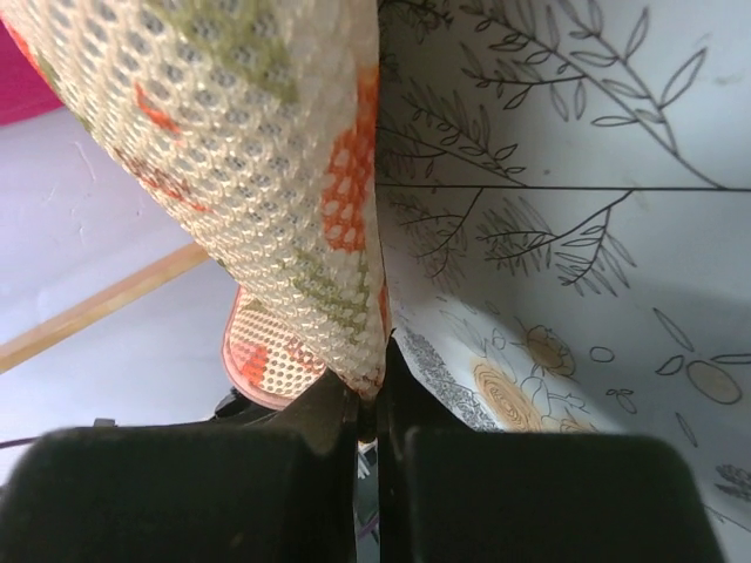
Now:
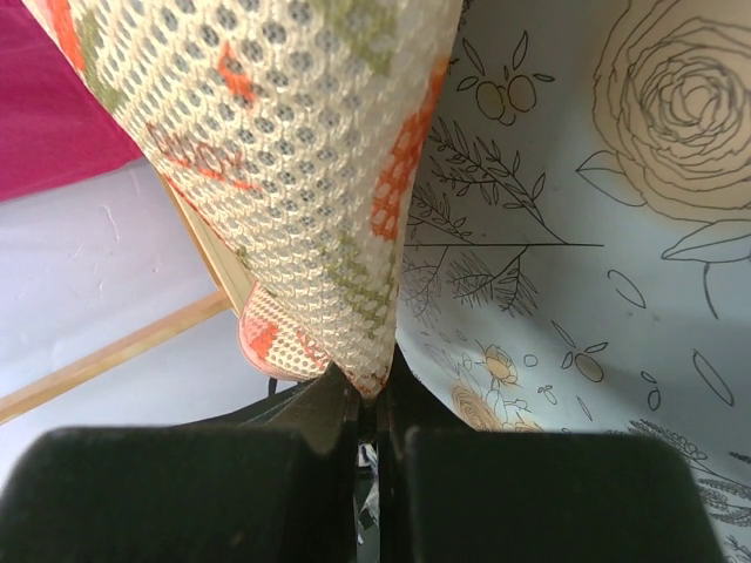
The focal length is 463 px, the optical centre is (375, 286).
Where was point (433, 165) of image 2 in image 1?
[466, 60]
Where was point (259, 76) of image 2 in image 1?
moved
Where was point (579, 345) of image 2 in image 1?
[701, 349]
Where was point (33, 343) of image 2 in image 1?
[15, 293]
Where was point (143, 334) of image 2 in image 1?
[128, 284]
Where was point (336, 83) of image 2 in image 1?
moved
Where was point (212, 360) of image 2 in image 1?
[208, 306]
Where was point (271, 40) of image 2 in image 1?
moved
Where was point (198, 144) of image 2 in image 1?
moved
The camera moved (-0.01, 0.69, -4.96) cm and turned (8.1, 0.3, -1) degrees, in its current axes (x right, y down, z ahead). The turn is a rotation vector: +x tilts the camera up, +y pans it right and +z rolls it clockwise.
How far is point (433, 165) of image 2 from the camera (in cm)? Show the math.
Same point in image 1: (466, 60)
Lens distortion: small
Corrected for the turn = (466, 60) rotated by (-8.1, -0.3, 1) degrees = (462, 138)
Shift in x = 462 - 433 = 29 px
Pixels from centre = 462 - 375 = 87 px
Depth = (focal length * move right - pixels from centre * move ahead) / shift = (463 * (-0.01) - 87 * (-4.96)) / 29 = (-4.63 - (-431.52)) / 29 = 426.89 / 29 = 14.7 cm
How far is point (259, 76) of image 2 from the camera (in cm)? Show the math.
Same point in image 1: it moved, so can't triangulate
Depth ~ 5.7 cm
